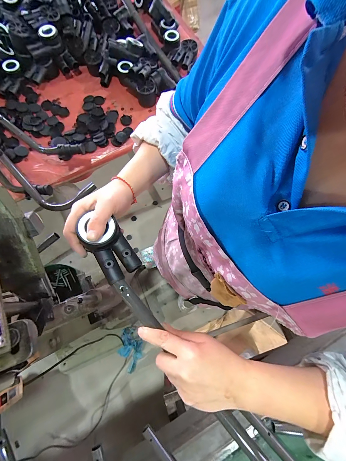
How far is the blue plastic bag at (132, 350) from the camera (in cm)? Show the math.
Opposite edges: (133, 326), (129, 373)
Actual span ≈ 25.7 cm
Apparent span = √((133 − 129)² + (373 − 326)²) = 47 px
Focal length ≈ 210 px
Depth = focal length × actual span ÷ apparent span = 210 × 25.7 ÷ 47 = 114.8 cm
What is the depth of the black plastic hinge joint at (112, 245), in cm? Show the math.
Opposite edges: (83, 215), (124, 278)
Actual span ≈ 10.6 cm
Apparent span = √((124 − 83)² + (278 − 215)²) = 75 px
Depth = focal length × actual span ÷ apparent span = 210 × 10.6 ÷ 75 = 29.7 cm
